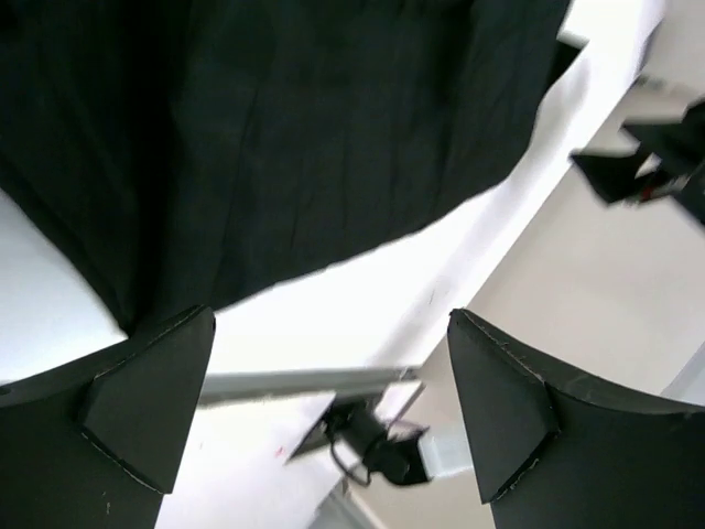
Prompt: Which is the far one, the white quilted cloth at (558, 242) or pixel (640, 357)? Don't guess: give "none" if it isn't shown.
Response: none

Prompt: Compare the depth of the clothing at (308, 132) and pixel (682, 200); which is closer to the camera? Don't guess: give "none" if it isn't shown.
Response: Going with the clothing at (308, 132).

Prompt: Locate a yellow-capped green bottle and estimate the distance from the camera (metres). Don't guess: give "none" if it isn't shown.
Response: none

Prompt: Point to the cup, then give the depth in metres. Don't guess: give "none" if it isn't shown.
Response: none

